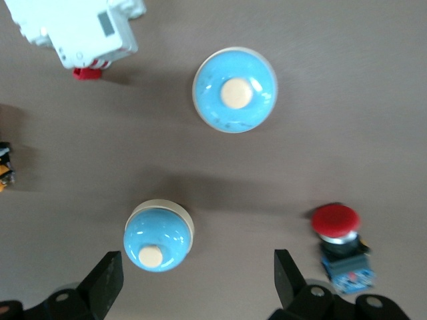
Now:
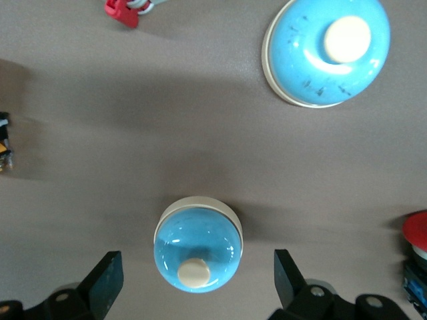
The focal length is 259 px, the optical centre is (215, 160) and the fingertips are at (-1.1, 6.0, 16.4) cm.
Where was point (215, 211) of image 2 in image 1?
[168, 210]
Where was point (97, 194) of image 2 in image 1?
[81, 200]
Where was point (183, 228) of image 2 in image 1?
[144, 223]
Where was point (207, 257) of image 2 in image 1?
[160, 244]
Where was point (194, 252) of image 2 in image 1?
[152, 241]
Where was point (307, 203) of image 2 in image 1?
[239, 201]
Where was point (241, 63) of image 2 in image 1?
[178, 101]
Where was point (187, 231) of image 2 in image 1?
[147, 225]
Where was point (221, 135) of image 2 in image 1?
[170, 153]
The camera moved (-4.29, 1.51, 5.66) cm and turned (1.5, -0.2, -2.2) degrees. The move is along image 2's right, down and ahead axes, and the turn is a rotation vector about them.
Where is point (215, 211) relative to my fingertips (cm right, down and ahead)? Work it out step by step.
Match in image 1: (168, 210)
Lens distortion: small
Without the rotation = (168, 210) rotated by (-1.5, 0.2, 2.2) degrees = (167, 215)
Shift in x = 167 - 215 = -48 px
Pixels from centre = 167 - 215 = -48 px
Depth = (focal length · move right - pixels from centre · move ahead) / shift = (259 · (-4.29) - (-48) · 5.66) / (-48) = (-1111.11 - (-271.68)) / (-48) = -839.43 / (-48) = 17.5 cm
Right of the camera = (x - centre x) · depth / focal length = (215 - 215) · 17.5 / 259 = 0.0 cm
Down from the camera = (y - centre y) · depth / focal length = (211 - 160) · 17.5 / 259 = 3.4 cm
From the fingertips = (right, down, depth) - fingertips = (0.0, 3.4, 17.5) - (-1.1, 6.0, 16.4) = (1.1, -2.6, 1.1) cm
Between the fingers? no
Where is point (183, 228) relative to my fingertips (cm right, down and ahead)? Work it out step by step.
Match in image 1: (144, 223)
Lens distortion: small
Without the rotation = (144, 223) rotated by (-1.5, 0.2, 2.2) degrees = (142, 227)
Shift in x = 142 - 183 = -41 px
Pixels from centre = 142 - 215 = -73 px
Depth = (focal length · move right - pixels from centre · move ahead) / shift = (259 · (-4.29) - (-73) · 5.66) / (-41) = (-1111.11 - (-413.18)) / (-41) = -697.93 / (-41) = 17.0 cm
Right of the camera = (x - centre x) · depth / focal length = (183 - 215) · 17.0 / 259 = -2.1 cm
Down from the camera = (y - centre y) · depth / focal length = (228 - 160) · 17.0 / 259 = 4.5 cm
From the fingertips = (right, down, depth) - fingertips = (-2.1, 4.5, 17.0) - (-1.1, 6.0, 16.4) = (-1.0, -1.5, 0.6) cm
Between the fingers? maybe
